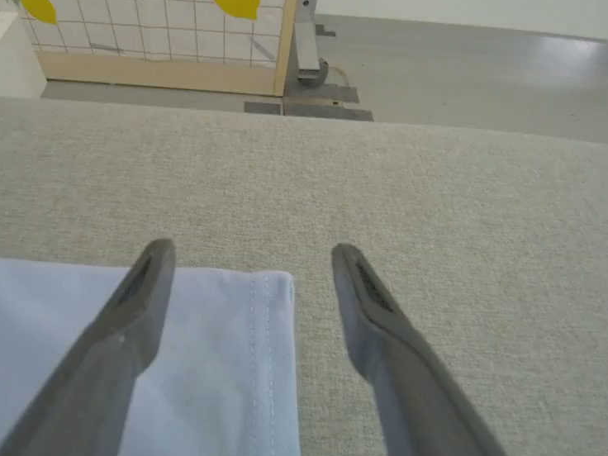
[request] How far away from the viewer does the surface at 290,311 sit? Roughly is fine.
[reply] The distance from the camera to the surface at 290,311 is 7 inches.
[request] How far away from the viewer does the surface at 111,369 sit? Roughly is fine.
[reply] The distance from the camera to the surface at 111,369 is 3 inches.
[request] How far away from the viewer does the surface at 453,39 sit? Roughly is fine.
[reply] The distance from the camera to the surface at 453,39 is 37 inches.
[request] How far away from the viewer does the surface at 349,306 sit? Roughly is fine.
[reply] The distance from the camera to the surface at 349,306 is 4 inches.
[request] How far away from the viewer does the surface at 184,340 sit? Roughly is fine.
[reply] The distance from the camera to the surface at 184,340 is 6 inches.
